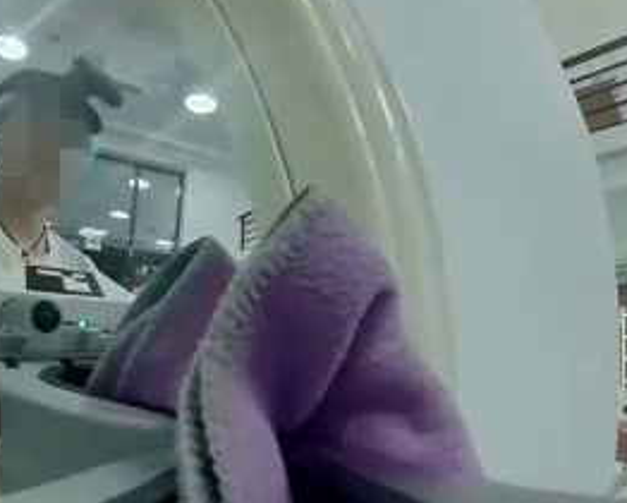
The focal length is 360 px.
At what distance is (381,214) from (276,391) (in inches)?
2.67

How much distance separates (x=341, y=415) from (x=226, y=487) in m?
0.04

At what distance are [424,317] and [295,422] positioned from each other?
61 millimetres

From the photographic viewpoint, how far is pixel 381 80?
135 millimetres

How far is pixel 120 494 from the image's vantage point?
6.3 centimetres

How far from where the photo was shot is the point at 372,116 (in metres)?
0.13

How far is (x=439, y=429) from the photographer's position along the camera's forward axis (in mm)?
108

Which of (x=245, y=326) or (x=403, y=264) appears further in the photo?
(x=403, y=264)

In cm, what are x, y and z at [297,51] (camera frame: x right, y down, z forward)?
(-0.4, -7.2, 12.2)

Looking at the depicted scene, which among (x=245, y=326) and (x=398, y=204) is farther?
(x=398, y=204)

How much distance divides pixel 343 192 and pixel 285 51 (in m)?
0.06

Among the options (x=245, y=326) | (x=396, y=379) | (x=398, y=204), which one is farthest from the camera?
(x=398, y=204)

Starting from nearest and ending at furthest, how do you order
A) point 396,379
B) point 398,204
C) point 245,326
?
1. point 245,326
2. point 396,379
3. point 398,204

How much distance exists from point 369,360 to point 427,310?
3.7 cm

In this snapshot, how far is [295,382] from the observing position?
0.09 m

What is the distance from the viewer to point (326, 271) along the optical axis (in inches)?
3.79

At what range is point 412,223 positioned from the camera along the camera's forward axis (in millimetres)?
132

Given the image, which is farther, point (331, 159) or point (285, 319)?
point (331, 159)

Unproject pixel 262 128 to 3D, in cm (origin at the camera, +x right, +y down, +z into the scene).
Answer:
(-1.9, -4.9, 13.8)

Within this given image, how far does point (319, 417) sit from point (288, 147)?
0.10m

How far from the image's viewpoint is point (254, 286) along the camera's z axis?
0.09 m

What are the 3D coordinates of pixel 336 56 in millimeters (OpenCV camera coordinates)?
(10, -69, 123)

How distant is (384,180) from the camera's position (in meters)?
0.13
